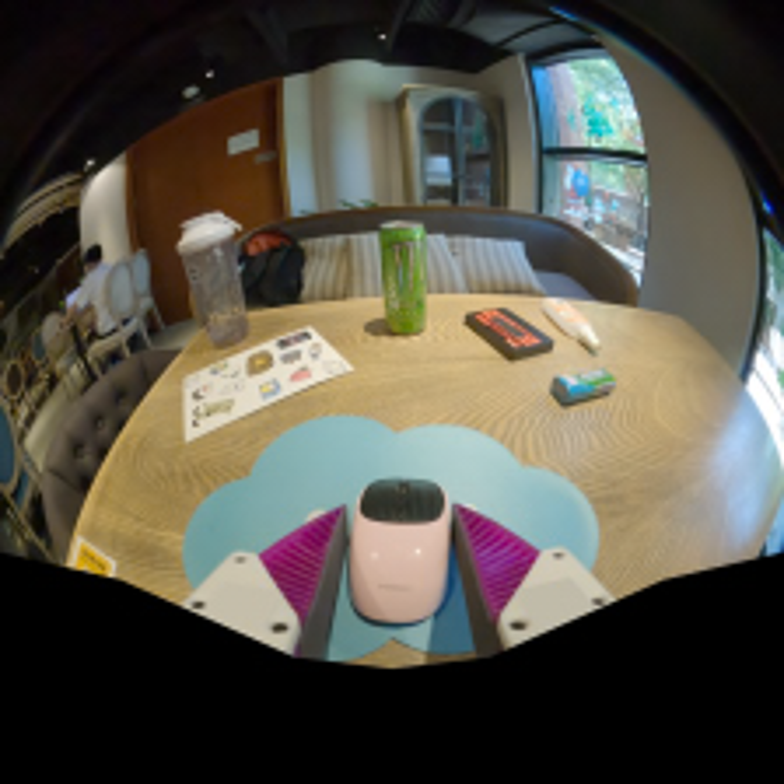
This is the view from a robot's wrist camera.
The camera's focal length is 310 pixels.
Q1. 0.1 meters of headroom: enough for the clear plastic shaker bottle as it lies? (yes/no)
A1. no

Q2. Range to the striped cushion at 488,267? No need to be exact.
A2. ~1.09 meters

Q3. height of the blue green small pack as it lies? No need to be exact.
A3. ~0.02 meters

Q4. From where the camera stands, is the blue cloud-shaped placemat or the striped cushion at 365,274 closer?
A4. the blue cloud-shaped placemat

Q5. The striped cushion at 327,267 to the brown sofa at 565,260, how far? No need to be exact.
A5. ~1.11 meters

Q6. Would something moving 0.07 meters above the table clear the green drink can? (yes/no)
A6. no

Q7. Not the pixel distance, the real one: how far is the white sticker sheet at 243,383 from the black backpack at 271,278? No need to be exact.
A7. ~0.93 meters

